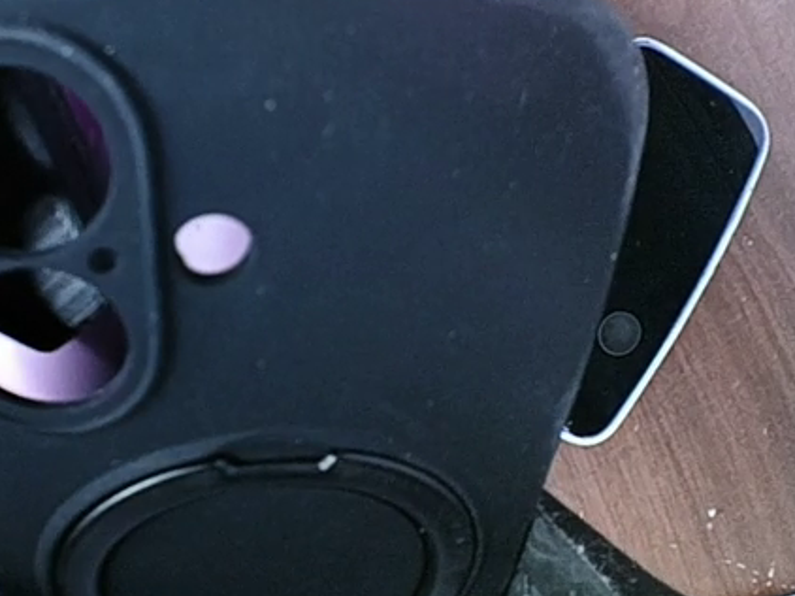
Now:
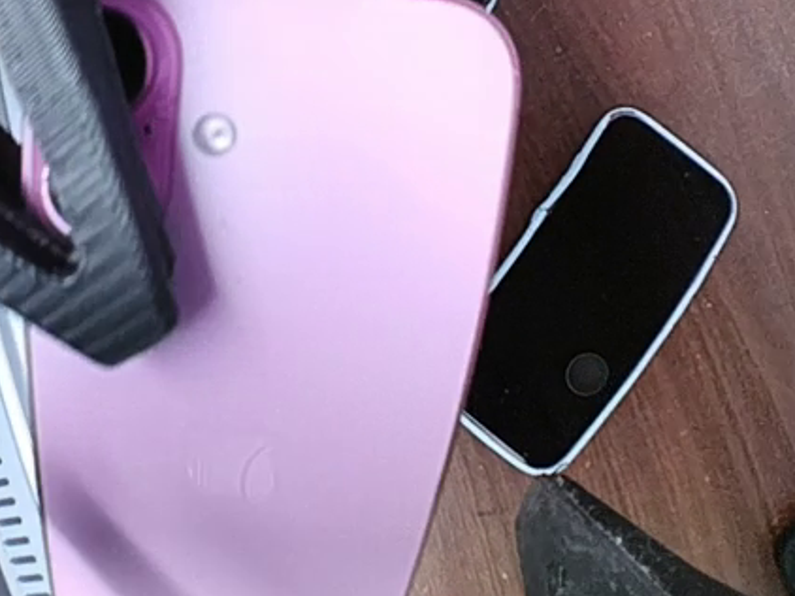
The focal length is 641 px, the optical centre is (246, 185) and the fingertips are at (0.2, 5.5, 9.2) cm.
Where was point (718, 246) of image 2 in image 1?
[753, 178]
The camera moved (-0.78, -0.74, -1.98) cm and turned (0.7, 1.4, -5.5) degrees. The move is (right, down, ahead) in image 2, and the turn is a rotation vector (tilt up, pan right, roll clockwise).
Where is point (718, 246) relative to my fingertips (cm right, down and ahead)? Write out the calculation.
Match in image 1: (753, 178)
Lens distortion: too large to triangulate
Estimated depth ~ 21.9 cm
Right of the camera ~ 20.0 cm
Down from the camera ~ 2.6 cm
Offset = (right, down, depth) - fingertips = (20.0, 2.6, 21.9) - (0.2, 5.5, 9.2) = (19.8, -2.9, 12.7) cm
Between the fingers? no
